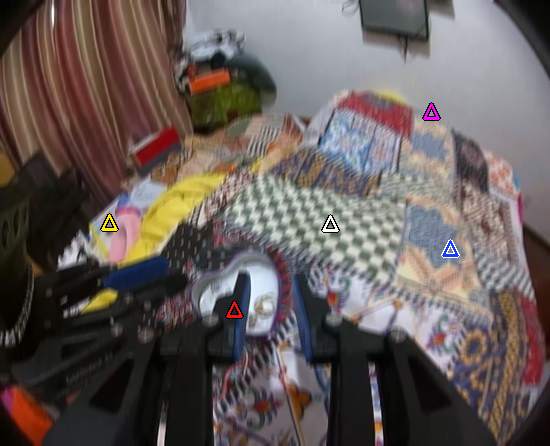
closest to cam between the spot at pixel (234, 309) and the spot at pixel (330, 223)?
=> The spot at pixel (234, 309) is in front.
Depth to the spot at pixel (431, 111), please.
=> I'd estimate 86.6 centimeters.
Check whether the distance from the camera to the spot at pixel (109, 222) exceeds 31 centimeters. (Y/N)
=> Y
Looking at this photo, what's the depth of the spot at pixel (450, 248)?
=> The camera is 22.3 centimeters from the spot at pixel (450, 248).
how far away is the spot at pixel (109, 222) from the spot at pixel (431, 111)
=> They're about 178.3 centimeters apart.
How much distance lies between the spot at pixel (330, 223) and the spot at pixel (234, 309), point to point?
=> My estimate is 20.5 centimeters.
